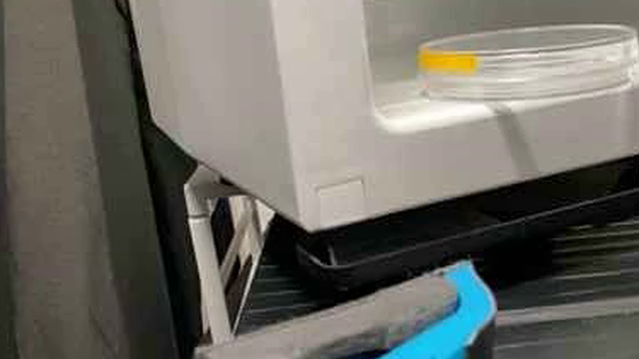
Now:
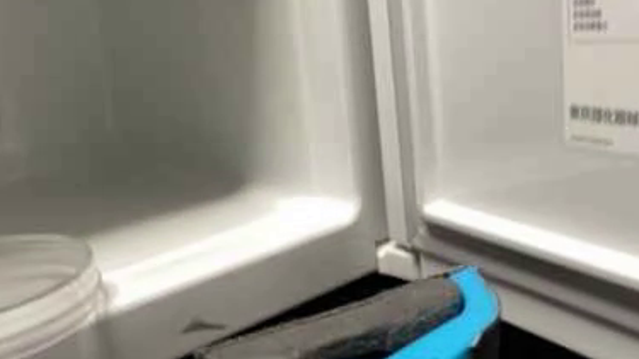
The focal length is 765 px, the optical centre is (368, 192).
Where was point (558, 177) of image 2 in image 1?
out of view
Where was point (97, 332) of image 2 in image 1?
[630, 99]
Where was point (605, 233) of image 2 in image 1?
out of view
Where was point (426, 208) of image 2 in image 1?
out of view
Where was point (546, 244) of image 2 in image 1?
out of view
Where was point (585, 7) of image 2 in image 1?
out of view
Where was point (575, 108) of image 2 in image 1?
out of view
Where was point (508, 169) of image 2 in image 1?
out of view
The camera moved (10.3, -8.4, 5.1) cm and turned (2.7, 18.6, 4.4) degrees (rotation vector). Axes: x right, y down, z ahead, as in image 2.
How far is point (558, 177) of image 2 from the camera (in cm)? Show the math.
Match in image 1: out of view, so can't triangulate
Depth by eye ≈ 28.5 cm
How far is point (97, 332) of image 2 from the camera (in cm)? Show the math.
Match in image 1: (630, 99)
Lens distortion: small
With the camera's turn undone = (630, 99) rotated by (-2.7, -18.6, -4.4) degrees = (366, 130)
Shift in x = 366 - 97 = 269 px
Pixels from centre = 366 - 368 = -2 px
Depth = (focal length * move right - pixels from centre * move ahead) / shift = (765 * 10.3 - (-2) * 5.1) / 269 = (7879.5 - (-10.2)) / 269 = 7889.7 / 269 = 29.3 cm
